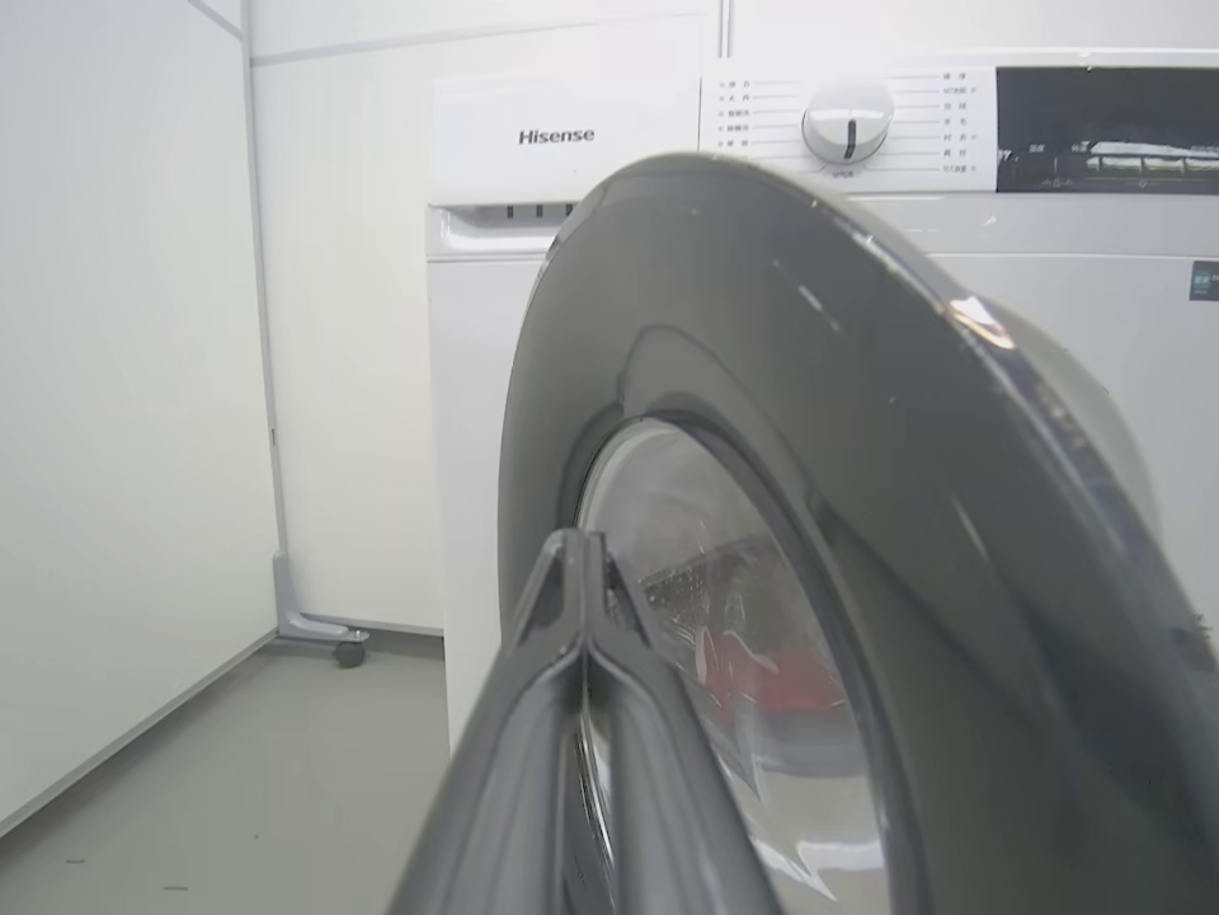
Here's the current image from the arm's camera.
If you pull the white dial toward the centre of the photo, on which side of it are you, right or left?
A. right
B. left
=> B
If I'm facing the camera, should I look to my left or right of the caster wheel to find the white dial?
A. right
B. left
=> B
